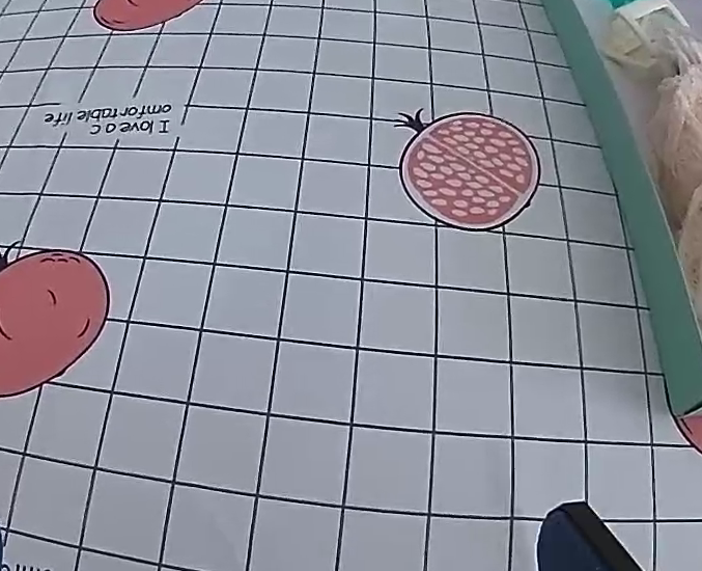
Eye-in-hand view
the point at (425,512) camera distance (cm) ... 20
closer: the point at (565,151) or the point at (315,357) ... point at (315,357)
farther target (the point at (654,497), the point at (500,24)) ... point at (500,24)
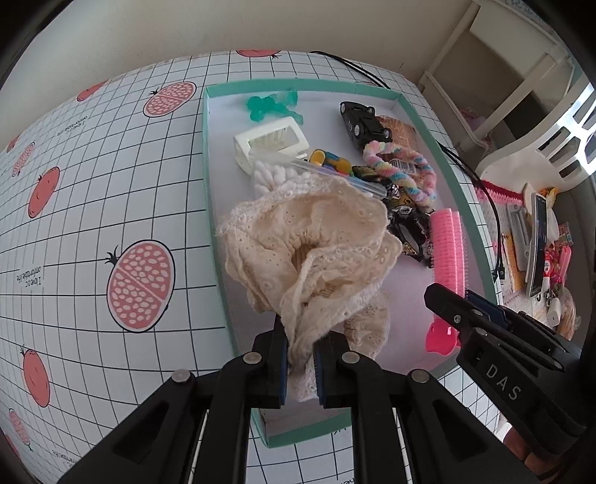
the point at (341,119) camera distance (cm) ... 21
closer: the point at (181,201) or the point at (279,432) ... point at (279,432)
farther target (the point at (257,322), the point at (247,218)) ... point at (257,322)
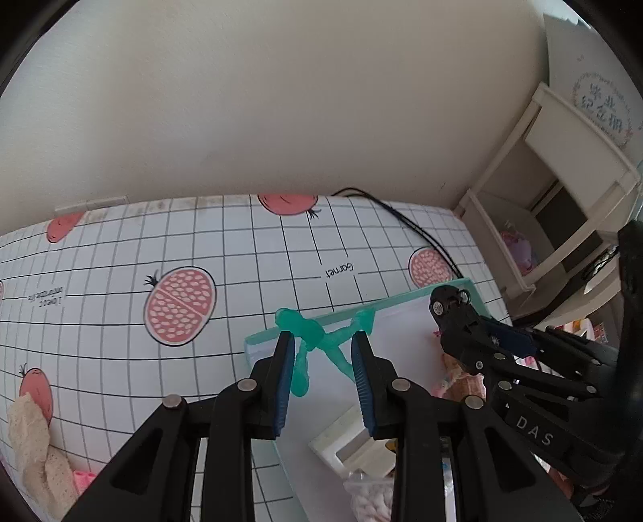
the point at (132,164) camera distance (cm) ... 23
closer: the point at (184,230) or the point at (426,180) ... point at (184,230)
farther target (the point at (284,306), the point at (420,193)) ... point at (420,193)
